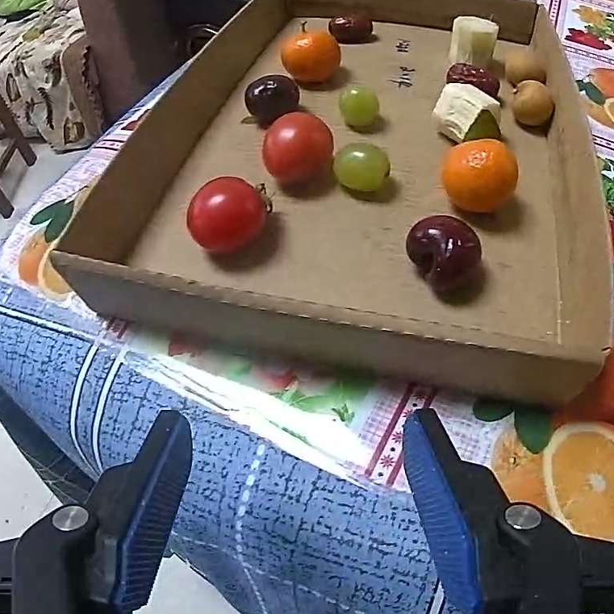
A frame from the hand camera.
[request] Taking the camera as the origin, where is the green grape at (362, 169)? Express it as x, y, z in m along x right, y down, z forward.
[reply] (0.029, -0.054, 0.214)
